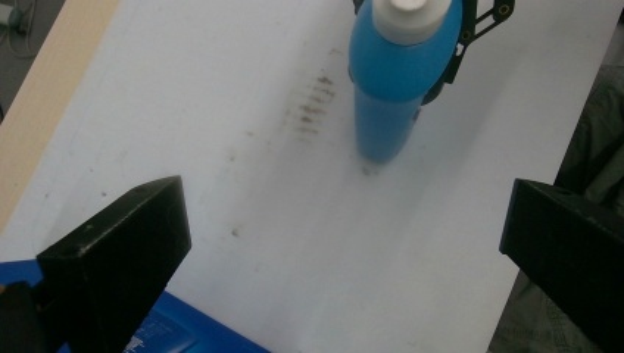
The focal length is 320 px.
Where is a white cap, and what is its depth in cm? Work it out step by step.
Location: (408, 19)
Endpoints: (374, 22), (440, 22)
Apparent span = 440 - 374 = 66 px
Real span ~ 2.8 cm
Distance = focal length * real span / apparent span = 320 * 2.8 / 66 = 13.6 cm
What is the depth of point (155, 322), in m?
0.265
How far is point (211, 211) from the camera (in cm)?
32.9
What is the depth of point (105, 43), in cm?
36.7
